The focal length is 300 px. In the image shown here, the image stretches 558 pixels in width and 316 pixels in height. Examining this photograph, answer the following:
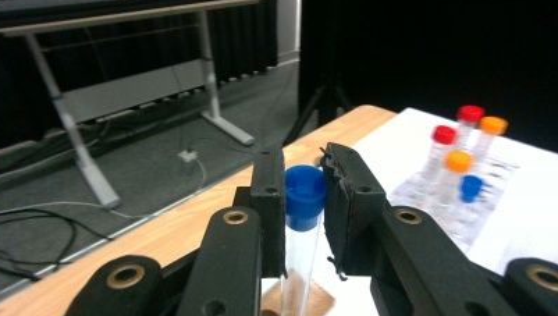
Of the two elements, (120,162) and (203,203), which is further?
(120,162)

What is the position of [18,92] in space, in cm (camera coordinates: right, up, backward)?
(-137.6, 34.6, -157.2)

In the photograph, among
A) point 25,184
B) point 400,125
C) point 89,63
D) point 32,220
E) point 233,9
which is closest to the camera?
point 400,125

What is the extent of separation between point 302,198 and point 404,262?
0.035m

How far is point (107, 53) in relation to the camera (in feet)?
5.376

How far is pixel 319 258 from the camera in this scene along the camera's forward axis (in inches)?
12.69

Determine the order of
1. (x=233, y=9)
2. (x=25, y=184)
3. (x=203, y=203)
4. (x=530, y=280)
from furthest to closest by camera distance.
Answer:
(x=233, y=9)
(x=25, y=184)
(x=203, y=203)
(x=530, y=280)

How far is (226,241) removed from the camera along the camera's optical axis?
0.061 meters

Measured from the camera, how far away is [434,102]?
3.651 feet

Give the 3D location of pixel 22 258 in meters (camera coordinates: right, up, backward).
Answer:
(-0.933, -0.365, -1.079)

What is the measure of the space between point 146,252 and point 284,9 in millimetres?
2654

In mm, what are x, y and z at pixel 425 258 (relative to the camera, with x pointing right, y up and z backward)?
(28, -19, -57)

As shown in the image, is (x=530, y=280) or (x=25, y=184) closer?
(x=530, y=280)

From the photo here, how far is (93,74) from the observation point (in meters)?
1.631

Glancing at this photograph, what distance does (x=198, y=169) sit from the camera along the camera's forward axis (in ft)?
4.961

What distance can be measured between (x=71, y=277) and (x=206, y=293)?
368mm

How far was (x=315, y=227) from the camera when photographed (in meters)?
0.097

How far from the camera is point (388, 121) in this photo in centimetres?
57.7

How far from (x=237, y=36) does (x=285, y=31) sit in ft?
1.947

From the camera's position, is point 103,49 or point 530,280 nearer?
point 530,280

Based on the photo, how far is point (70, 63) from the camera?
5.034 feet

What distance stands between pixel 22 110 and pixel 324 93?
1.634 metres

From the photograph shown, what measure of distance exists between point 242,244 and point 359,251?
0.114 feet
